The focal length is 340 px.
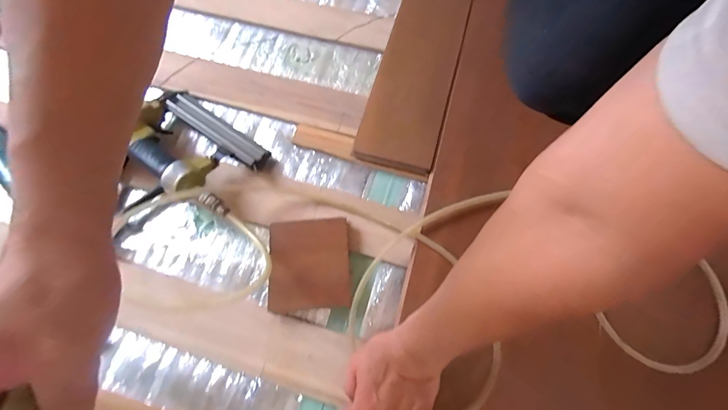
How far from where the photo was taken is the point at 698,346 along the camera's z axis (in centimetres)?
43.6

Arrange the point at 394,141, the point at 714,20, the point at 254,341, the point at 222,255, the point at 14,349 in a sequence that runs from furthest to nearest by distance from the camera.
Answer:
the point at 394,141 → the point at 222,255 → the point at 254,341 → the point at 14,349 → the point at 714,20

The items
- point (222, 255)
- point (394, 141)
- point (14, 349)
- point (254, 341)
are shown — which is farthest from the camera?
point (394, 141)

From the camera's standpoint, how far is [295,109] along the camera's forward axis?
60.0 centimetres

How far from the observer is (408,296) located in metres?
0.45

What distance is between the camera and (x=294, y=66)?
63.5cm

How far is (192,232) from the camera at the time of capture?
1.711 ft

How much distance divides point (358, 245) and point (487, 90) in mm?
342

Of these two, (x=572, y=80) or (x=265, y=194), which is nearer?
(x=572, y=80)

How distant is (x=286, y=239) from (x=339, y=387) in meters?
0.20

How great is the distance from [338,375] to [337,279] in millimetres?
121

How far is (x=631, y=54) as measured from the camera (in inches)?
8.62

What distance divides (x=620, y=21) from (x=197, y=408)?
1.914 ft

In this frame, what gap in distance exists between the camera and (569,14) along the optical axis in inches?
9.18

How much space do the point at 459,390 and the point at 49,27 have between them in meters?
0.49

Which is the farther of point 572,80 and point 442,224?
point 442,224

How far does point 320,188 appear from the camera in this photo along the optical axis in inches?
21.43

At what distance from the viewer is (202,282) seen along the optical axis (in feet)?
1.62

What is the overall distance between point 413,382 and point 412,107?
41.4 cm

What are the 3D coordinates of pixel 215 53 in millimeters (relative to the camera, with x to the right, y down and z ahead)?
(-285, -289, 657)

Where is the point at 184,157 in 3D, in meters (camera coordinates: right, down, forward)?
(-0.304, -0.080, 0.580)

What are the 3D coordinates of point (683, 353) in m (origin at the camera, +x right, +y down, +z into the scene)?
(0.408, 0.189, 0.437)

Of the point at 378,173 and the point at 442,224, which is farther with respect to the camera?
the point at 378,173
